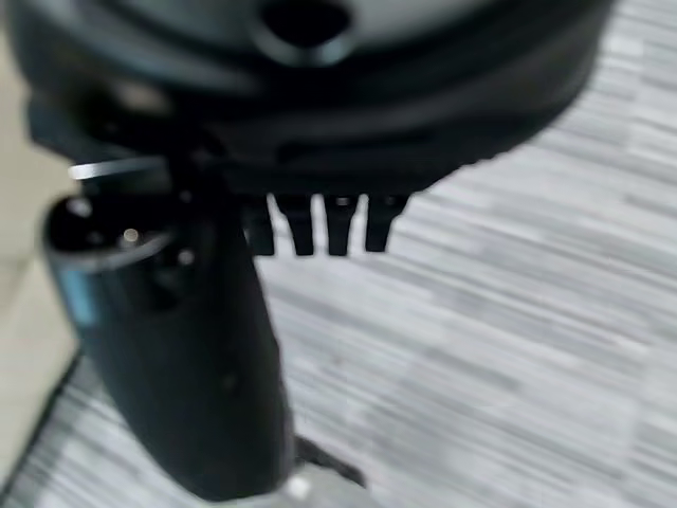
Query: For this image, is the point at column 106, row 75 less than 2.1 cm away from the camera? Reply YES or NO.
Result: NO
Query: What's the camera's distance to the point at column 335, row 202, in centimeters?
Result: 10.9 cm
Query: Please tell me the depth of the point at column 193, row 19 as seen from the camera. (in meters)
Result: 0.040 m
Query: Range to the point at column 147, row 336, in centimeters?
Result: 6.2 cm
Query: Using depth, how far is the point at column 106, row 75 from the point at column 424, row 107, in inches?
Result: 1.8 in
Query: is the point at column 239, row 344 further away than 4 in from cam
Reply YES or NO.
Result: NO
